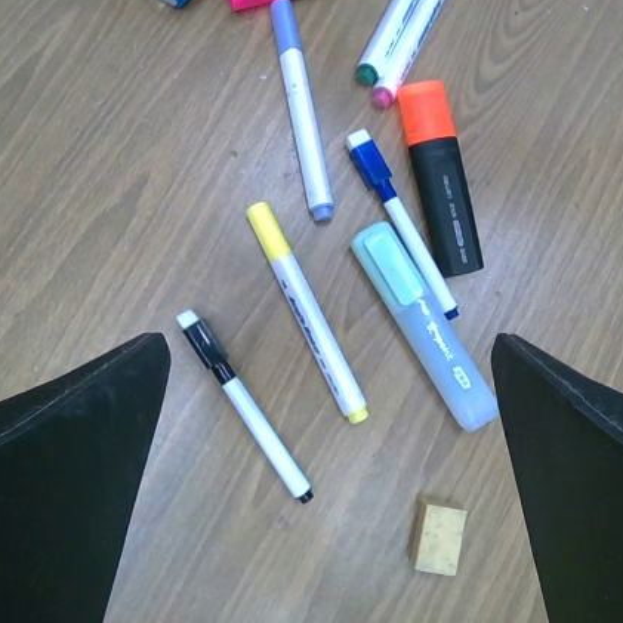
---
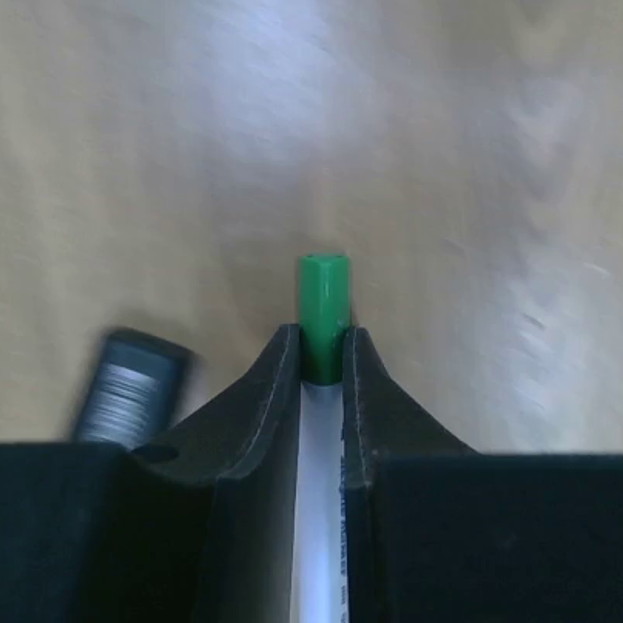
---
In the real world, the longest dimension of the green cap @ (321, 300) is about 3.0 centimeters.
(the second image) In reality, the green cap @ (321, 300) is 1.2 centimeters wide.
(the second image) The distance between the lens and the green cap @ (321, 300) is 13.8 centimeters.
